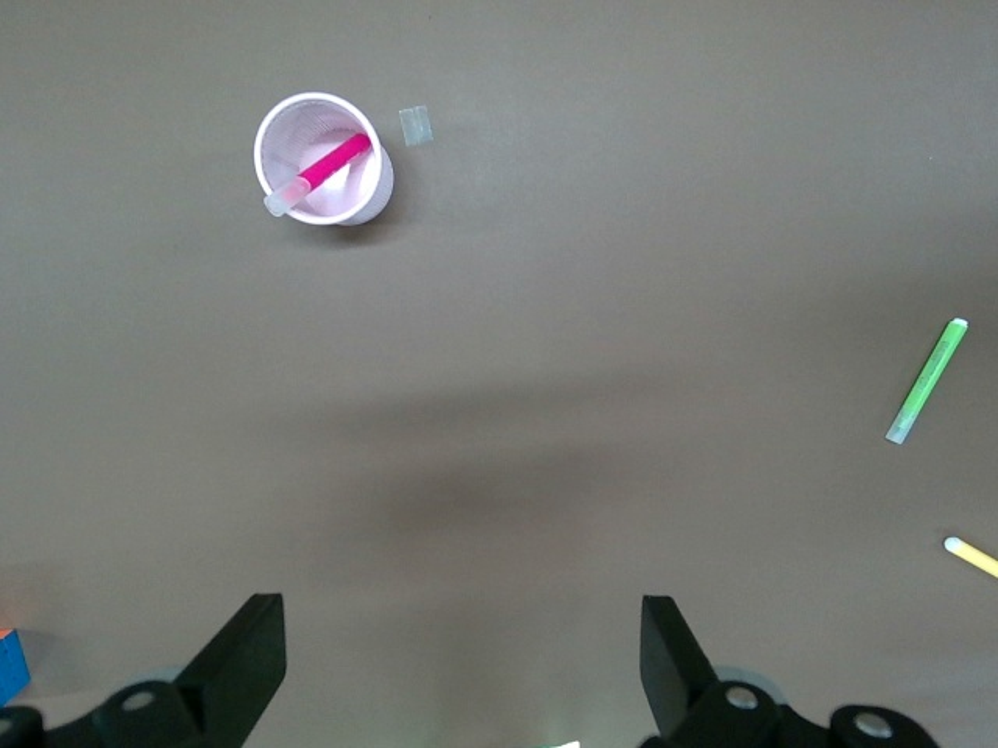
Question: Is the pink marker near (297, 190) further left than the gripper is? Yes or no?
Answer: Yes

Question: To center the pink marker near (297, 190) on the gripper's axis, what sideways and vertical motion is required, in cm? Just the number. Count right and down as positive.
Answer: -13.8, -17.4

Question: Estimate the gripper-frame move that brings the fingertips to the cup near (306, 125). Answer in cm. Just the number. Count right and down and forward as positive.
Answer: -14.3, -23.3, 32.2

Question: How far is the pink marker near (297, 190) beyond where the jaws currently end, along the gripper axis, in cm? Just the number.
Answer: 28.3

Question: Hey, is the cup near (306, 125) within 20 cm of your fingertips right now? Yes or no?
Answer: No

